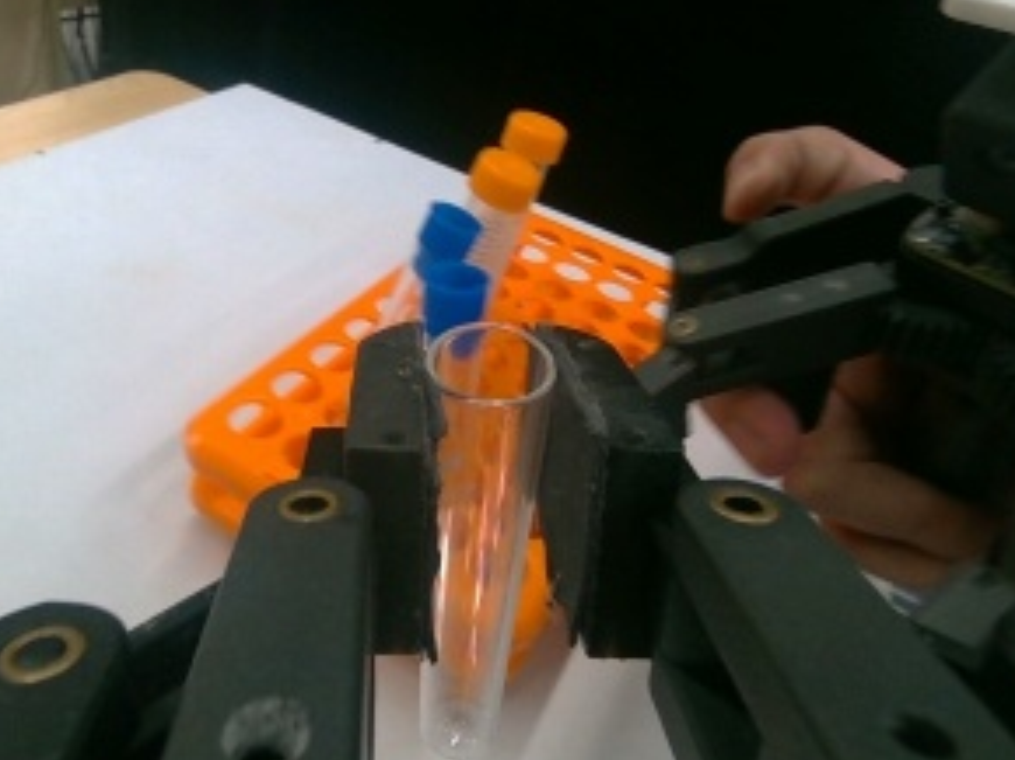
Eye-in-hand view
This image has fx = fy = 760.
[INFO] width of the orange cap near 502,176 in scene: 0.8 inches
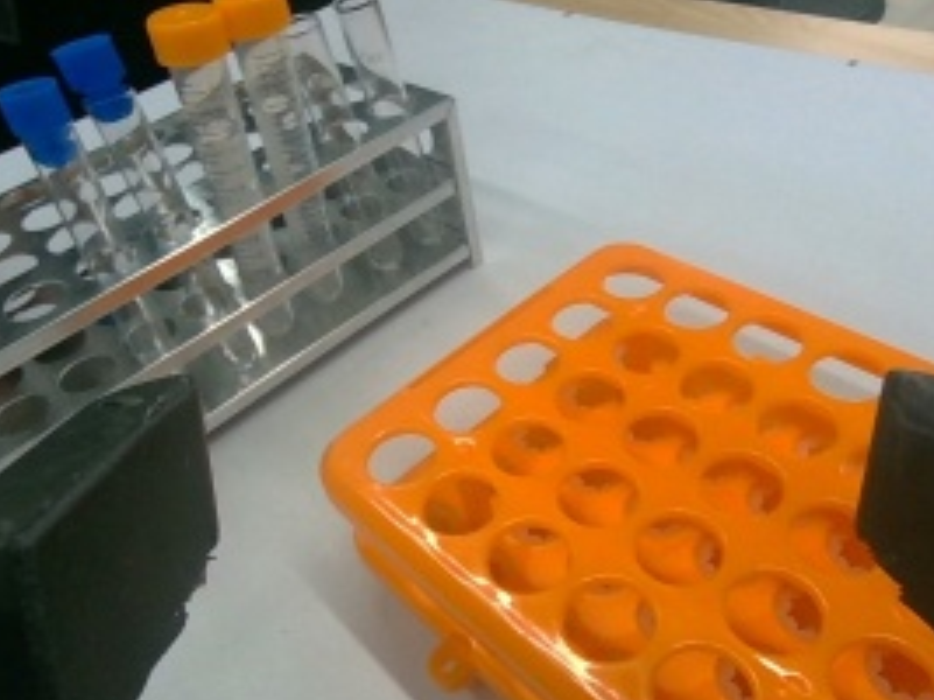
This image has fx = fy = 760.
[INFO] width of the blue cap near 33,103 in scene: 0.6 inches
